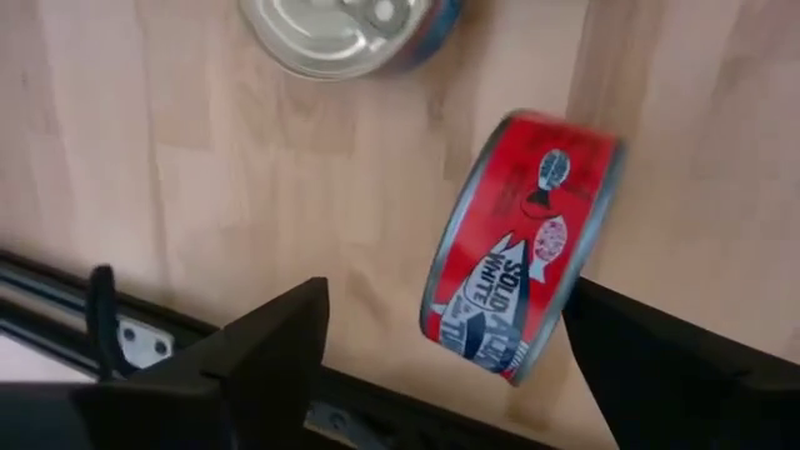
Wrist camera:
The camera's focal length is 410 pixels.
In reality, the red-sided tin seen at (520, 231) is 3.3cm wide.
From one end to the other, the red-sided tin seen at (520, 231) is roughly 6.8cm.
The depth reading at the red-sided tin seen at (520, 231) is 9.8cm.
